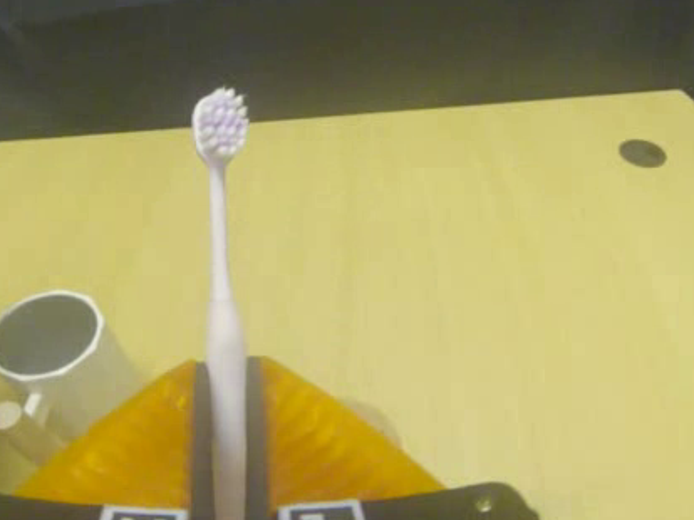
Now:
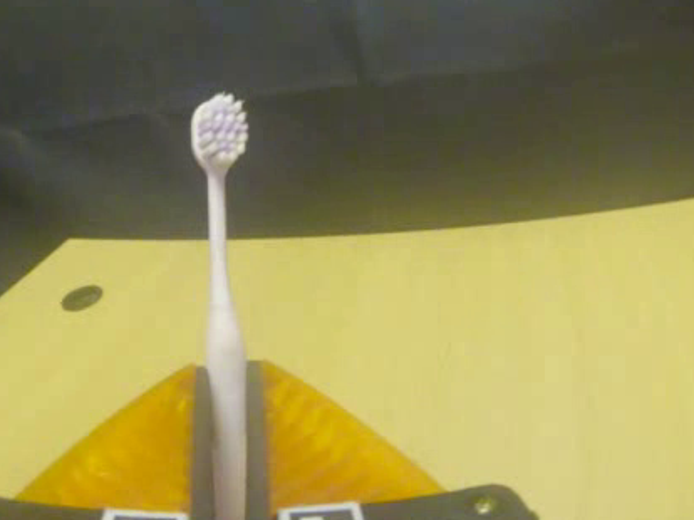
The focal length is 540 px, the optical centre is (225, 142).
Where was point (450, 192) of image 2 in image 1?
[253, 92]
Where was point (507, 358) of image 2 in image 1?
[278, 215]
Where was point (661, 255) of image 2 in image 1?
[430, 145]
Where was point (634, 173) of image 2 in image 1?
[415, 79]
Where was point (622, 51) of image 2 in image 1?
out of view
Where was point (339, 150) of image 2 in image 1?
[160, 58]
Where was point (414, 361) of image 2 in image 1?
[204, 218]
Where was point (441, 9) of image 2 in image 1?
out of view
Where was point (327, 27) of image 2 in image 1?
out of view
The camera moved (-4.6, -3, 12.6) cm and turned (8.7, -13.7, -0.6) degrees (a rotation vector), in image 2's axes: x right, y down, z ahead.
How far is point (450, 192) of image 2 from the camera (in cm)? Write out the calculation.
Match in image 1: (253, 92)
Lens distortion: too large to triangulate
Estimated depth ~ 58.4 cm
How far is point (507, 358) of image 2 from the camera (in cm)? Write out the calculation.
Match in image 1: (278, 215)
Lens distortion: too large to triangulate
Estimated depth ~ 33.6 cm
